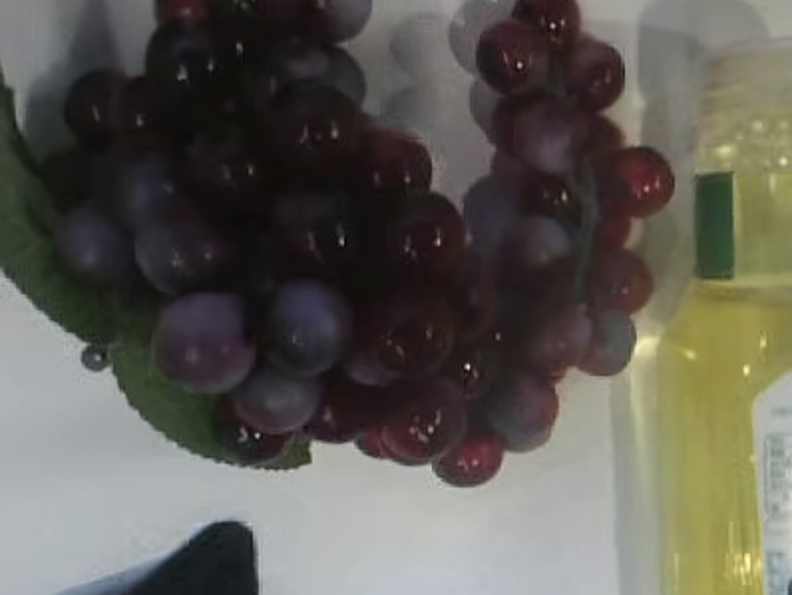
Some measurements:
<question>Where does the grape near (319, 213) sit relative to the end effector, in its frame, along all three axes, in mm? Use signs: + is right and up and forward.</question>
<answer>(-38, 27, 77)</answer>
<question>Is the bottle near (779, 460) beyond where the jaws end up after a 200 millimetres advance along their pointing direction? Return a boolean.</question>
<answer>false</answer>
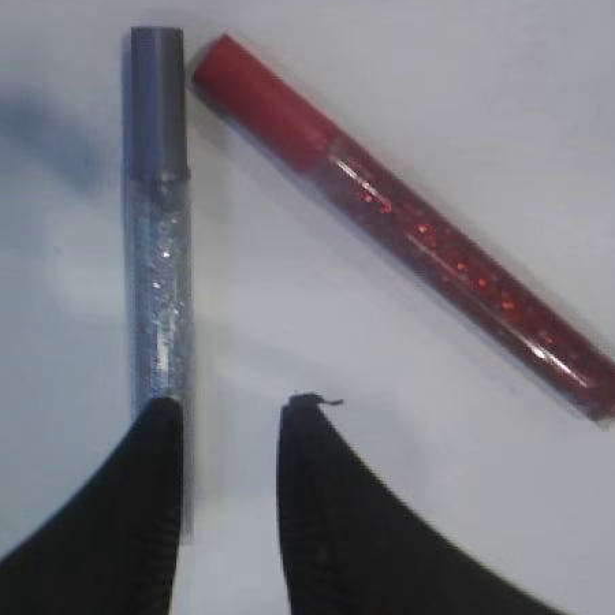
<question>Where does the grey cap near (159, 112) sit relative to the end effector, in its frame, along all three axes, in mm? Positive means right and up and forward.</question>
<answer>(-16, 51, 50)</answer>
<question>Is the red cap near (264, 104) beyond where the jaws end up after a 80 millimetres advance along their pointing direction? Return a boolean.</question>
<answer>false</answer>
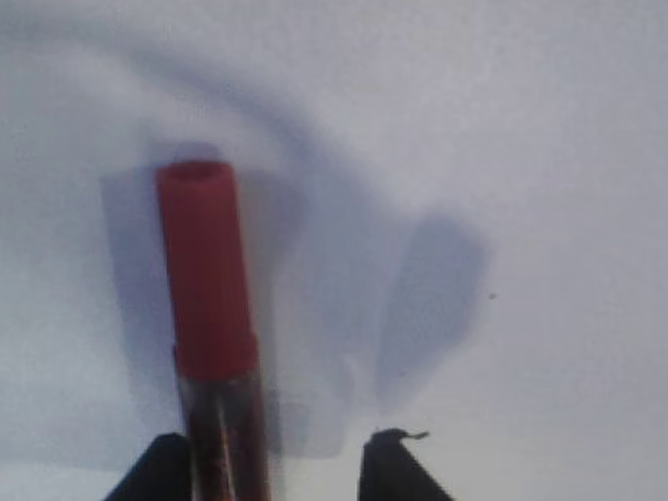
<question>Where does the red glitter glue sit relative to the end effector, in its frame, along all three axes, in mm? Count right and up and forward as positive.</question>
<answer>(-10, 16, -2)</answer>
